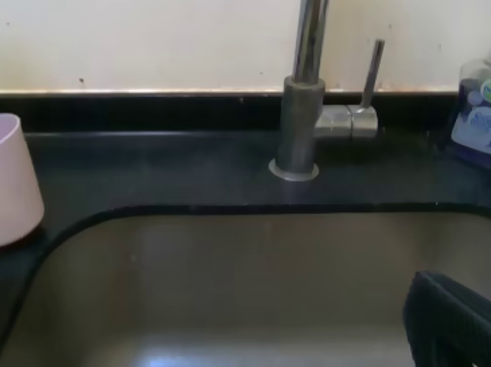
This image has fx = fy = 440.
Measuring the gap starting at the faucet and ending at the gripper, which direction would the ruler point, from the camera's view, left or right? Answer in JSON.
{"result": "left"}
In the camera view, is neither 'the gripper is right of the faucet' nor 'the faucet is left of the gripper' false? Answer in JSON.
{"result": "no"}
